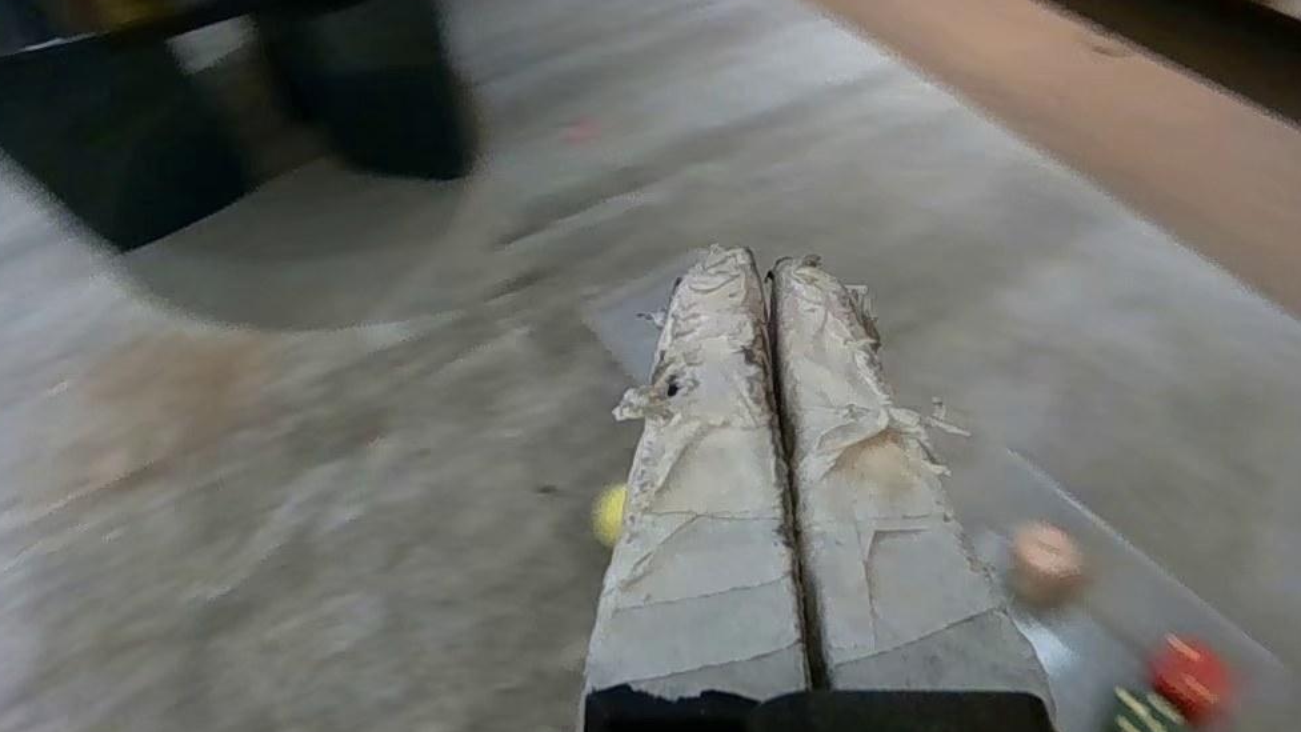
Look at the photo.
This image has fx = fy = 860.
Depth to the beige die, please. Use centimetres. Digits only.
70.7
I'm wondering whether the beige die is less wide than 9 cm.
Yep
